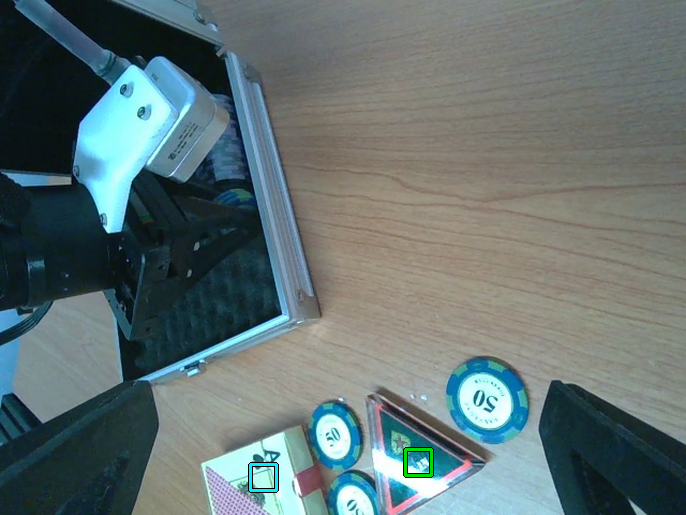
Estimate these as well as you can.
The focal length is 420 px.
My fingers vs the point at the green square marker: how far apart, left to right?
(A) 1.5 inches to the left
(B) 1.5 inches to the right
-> B
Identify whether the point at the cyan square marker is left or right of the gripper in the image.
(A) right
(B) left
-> B
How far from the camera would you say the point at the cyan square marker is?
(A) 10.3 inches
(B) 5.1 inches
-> A
